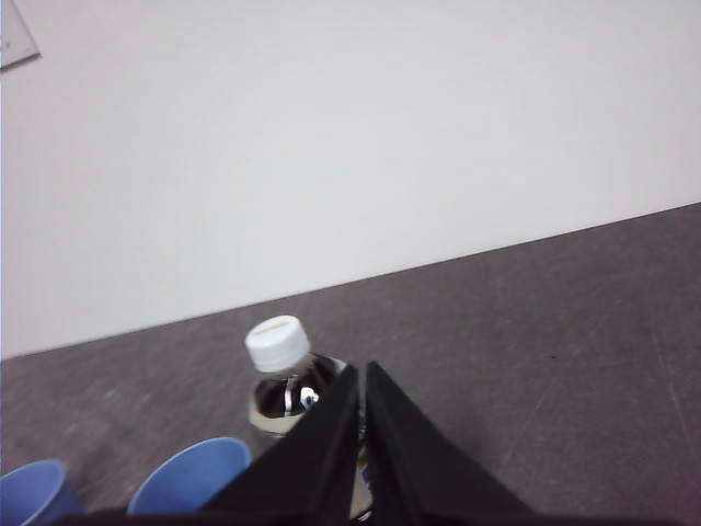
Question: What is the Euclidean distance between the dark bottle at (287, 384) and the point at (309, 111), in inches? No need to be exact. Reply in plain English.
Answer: The segment joining the dark bottle at (287, 384) and the point at (309, 111) has a length of 20in.

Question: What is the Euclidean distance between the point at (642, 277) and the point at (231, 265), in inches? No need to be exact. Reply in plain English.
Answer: The segment joining the point at (642, 277) and the point at (231, 265) has a length of 23in.

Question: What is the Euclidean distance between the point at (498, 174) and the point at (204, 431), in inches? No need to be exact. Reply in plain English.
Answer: The segment joining the point at (498, 174) and the point at (204, 431) has a length of 20in.

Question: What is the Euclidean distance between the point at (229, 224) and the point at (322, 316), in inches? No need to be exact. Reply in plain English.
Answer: The segment joining the point at (229, 224) and the point at (322, 316) has a length of 8in.

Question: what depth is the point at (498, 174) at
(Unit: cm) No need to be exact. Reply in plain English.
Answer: From where the picture was taken, the point at (498, 174) is about 70cm away.

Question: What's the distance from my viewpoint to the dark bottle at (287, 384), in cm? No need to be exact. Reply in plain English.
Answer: In camera coordinates, the dark bottle at (287, 384) has a depth of 26cm.

